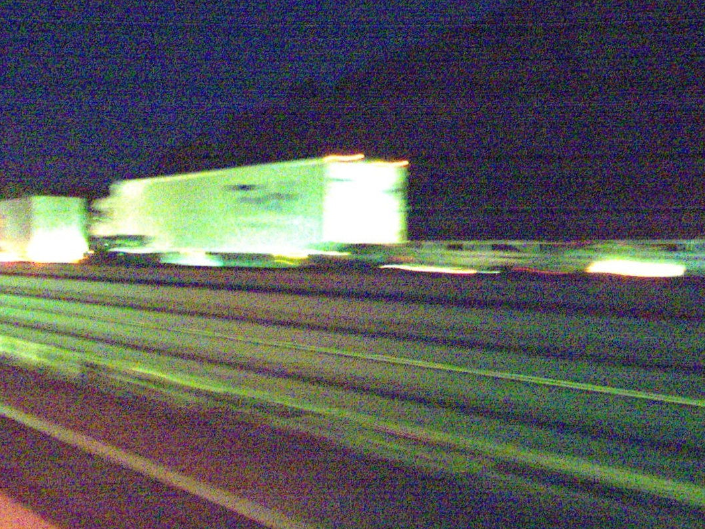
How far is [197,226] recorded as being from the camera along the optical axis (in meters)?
25.1

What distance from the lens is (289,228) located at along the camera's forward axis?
70.3ft

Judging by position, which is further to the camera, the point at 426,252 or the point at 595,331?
the point at 426,252

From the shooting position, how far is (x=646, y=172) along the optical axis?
70.8 m

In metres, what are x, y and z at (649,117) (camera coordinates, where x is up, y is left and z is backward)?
(15.10, -31.25, -68.21)

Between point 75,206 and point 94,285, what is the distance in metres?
34.7

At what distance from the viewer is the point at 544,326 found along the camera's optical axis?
2.91 metres

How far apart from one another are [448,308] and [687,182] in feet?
261

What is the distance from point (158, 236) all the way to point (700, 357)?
85.7 ft

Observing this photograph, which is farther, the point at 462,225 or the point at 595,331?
the point at 462,225

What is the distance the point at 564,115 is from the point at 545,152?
5799 mm

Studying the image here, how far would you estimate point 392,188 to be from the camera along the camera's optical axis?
852 inches

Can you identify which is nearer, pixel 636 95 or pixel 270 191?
pixel 270 191

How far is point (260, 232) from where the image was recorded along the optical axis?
22.4m

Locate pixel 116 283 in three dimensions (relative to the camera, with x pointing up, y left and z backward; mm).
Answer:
(-139, 1899, -5391)

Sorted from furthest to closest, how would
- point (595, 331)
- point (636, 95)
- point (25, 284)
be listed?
point (636, 95), point (25, 284), point (595, 331)

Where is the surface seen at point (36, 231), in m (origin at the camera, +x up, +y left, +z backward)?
(1.75, 17.04, -36.12)

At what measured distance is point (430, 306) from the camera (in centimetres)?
329

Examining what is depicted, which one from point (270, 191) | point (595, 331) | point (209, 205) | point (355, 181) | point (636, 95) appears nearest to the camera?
point (595, 331)

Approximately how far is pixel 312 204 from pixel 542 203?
1855 inches

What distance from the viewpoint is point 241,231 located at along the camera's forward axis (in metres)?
23.2

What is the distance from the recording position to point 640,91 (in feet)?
204

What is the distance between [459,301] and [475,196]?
74.3m
